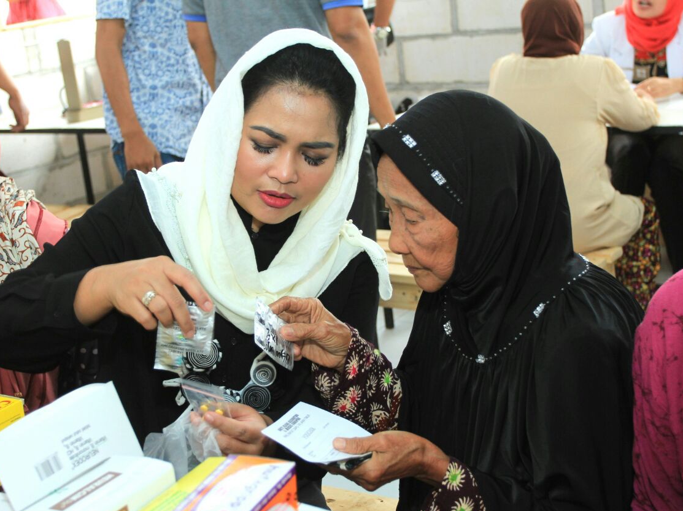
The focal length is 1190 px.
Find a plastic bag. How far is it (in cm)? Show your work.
Position in the image: (183, 443)
Endpoints: (143, 450), (216, 439)
Size in pixels = √((216 - 143)² + (450 - 439)²) = 74 px
True size ≈ 8.4 cm
Depth = focal length × true size / size in pixels = 1190 × 8.4 / 74 = 135.1 cm
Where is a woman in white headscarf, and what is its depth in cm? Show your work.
Position in the image: (212, 246)
Endpoints: (17, 369), (366, 99)
Size in pixels = √((366 - 17)² + (369 - 99)²) = 441 px
True size ≈ 63.1 cm
Depth = focal length × true size / size in pixels = 1190 × 63.1 / 441 = 170.3 cm
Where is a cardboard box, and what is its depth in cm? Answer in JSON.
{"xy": [60, 443], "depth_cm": 114.3}
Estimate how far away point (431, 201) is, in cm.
153.9
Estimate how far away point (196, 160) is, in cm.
174.3
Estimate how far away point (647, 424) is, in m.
1.433
